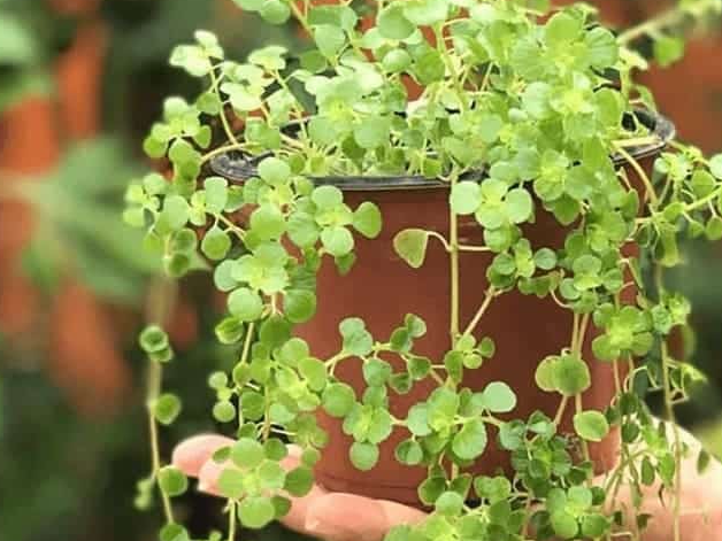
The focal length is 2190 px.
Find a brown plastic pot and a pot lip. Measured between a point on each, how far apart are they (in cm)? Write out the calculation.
Brown plastic pot: at (430, 301), depth ≈ 65.2 cm
Pot lip: at (415, 183), depth ≈ 63.4 cm
Difference across the image ≈ 3.5 cm
Depth difference = 65.2 − 63.4 = 1.8 cm
Total distance = √(difference across the image² + depth difference²) = √(3.5² + 1.8²) = 3.9 cm
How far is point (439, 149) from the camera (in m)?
0.647
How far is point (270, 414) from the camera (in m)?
0.628
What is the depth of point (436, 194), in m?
0.637
